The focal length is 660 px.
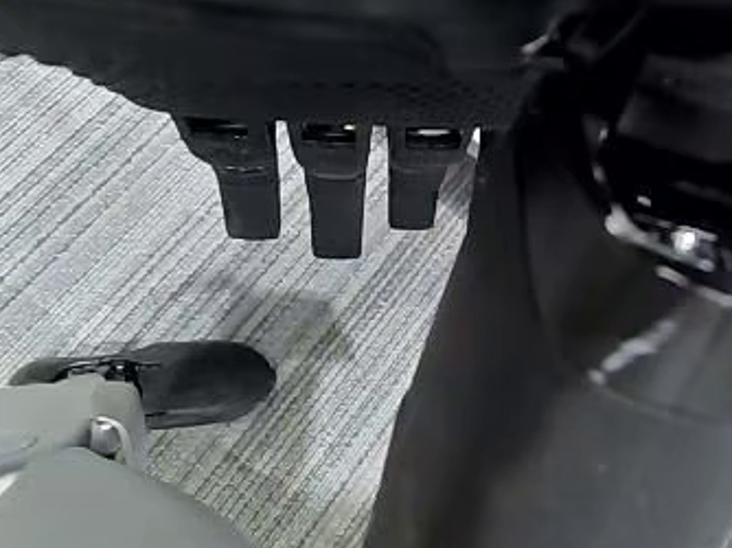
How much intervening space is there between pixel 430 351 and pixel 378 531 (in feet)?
0.106

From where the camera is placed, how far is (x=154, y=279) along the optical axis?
600mm

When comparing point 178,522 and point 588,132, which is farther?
point 178,522

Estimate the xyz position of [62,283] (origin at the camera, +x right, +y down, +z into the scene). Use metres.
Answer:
(-0.254, 0.007, 0.584)

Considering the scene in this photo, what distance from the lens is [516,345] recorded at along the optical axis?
6.7 cm

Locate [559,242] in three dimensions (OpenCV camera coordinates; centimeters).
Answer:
(1.8, -0.3, 6.2)

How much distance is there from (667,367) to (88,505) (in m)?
0.163

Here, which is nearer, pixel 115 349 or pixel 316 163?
pixel 316 163

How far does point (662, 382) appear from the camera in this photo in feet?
0.196

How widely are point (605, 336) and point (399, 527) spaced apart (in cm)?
4.6

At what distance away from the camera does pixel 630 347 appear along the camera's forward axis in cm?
5.9

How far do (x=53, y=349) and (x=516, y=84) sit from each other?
1.909ft

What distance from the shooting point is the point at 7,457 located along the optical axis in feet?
0.854

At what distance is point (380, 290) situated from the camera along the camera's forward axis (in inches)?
25.40

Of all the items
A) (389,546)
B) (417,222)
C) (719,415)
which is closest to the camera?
(719,415)

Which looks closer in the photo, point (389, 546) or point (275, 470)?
point (389, 546)

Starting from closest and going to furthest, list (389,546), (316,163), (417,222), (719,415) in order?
1. (719,415)
2. (389,546)
3. (316,163)
4. (417,222)

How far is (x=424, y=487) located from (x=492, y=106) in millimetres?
49

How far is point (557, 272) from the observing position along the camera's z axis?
0.204 ft

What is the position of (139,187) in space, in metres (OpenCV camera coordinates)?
(-0.199, -0.077, 0.603)

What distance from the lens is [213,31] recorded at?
6.1 cm

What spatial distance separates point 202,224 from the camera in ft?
2.008

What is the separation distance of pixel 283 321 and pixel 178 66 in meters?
0.558
